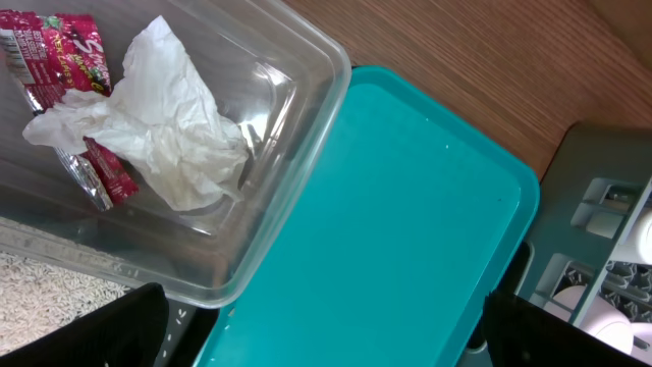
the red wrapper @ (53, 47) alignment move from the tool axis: 18.4 centimeters left / 5.8 centimeters up.
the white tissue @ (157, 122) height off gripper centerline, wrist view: 0.8 centimeters up.
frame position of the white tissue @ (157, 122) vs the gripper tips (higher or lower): Higher.
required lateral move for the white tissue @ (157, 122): Left.
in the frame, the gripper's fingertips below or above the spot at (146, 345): Above.
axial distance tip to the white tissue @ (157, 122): 16.0 centimeters.
